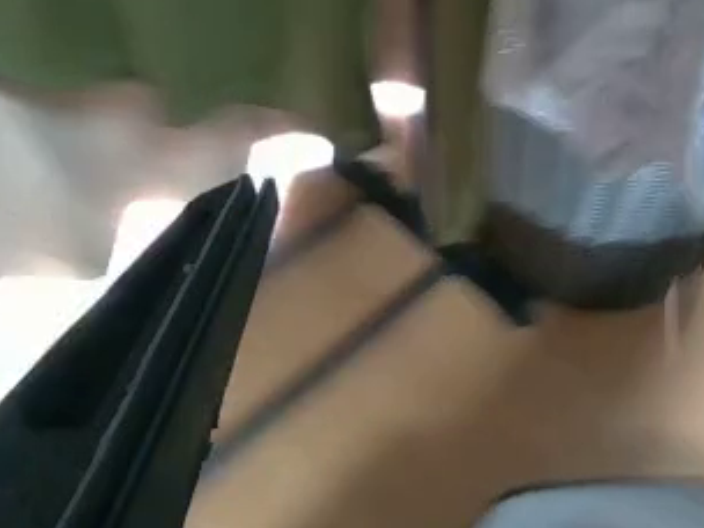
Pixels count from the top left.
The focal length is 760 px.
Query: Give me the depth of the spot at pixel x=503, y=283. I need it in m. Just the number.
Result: 0.977
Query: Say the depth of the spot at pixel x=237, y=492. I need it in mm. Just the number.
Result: 873
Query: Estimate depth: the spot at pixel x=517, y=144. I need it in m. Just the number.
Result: 0.785
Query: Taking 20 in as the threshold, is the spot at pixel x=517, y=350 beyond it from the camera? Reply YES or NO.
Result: YES.
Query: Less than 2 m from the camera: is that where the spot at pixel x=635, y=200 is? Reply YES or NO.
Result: YES.
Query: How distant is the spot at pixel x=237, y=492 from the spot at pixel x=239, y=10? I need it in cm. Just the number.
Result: 54.1
